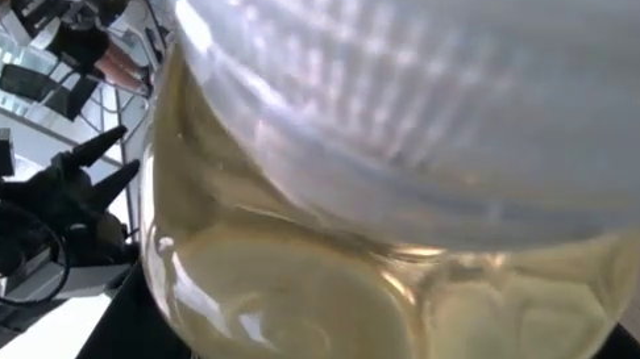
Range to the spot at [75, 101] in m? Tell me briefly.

It's roughly 3.94 meters from the lens.

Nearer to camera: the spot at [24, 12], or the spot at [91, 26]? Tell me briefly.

Pretty sure it's the spot at [24, 12].

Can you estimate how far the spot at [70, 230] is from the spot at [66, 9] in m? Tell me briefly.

roughly 1.61 meters

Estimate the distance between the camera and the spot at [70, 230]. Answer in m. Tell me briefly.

About 0.48 meters.

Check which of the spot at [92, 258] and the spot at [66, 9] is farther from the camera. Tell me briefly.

The spot at [66, 9] is the farther one.

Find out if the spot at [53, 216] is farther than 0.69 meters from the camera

No.

